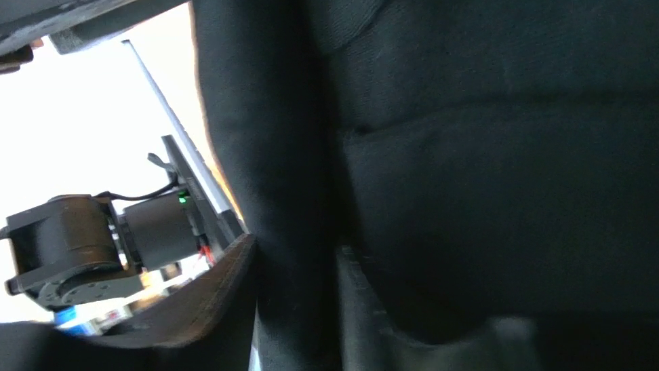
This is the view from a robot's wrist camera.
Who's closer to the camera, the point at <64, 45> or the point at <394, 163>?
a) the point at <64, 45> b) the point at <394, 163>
b

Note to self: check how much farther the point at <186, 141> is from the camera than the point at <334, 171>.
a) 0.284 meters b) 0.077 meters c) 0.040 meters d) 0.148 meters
a

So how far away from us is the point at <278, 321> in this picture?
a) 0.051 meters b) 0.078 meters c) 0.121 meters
c

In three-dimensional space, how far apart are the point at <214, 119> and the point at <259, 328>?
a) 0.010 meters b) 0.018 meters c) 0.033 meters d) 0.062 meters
d

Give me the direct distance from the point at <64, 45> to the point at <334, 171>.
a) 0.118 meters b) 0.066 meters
a

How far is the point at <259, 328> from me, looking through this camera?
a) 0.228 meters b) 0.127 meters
b

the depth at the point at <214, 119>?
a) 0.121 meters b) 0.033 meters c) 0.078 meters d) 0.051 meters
a

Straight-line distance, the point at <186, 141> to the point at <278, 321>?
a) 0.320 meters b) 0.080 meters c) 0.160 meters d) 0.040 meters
a

